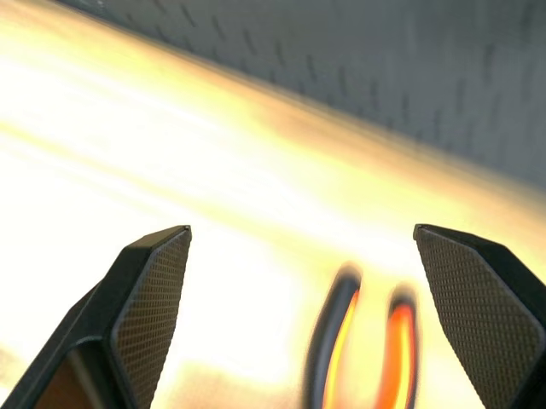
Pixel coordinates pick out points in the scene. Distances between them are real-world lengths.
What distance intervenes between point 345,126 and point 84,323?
0.796 ft

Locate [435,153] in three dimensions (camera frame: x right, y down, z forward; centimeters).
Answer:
(13.0, -4.0, 26.2)

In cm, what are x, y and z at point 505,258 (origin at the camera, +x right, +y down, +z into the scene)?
(5.1, 1.2, 7.2)

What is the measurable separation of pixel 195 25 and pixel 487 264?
24.6 cm

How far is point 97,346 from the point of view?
5.7cm

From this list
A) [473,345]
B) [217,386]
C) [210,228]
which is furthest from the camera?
[210,228]

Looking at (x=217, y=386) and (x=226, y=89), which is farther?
(x=226, y=89)

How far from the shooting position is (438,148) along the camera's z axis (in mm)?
259

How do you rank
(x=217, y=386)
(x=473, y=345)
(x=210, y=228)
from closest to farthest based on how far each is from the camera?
(x=473, y=345)
(x=217, y=386)
(x=210, y=228)

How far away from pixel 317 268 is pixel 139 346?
15.2 cm

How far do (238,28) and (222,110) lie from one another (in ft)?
0.19

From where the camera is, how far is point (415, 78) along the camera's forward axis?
0.22 m

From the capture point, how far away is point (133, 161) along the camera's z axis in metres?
0.22

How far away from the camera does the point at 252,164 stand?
0.772 ft

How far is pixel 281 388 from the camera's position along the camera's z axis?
0.17m

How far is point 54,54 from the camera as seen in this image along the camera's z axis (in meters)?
0.25

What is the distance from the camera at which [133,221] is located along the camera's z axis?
20.0cm

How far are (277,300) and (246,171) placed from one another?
89mm

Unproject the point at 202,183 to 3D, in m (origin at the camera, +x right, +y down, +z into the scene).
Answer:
(-0.045, -0.014, 0.221)

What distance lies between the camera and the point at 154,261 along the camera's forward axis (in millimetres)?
73

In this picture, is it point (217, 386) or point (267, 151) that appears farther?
point (267, 151)

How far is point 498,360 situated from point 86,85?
27.9 cm

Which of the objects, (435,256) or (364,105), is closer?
(435,256)
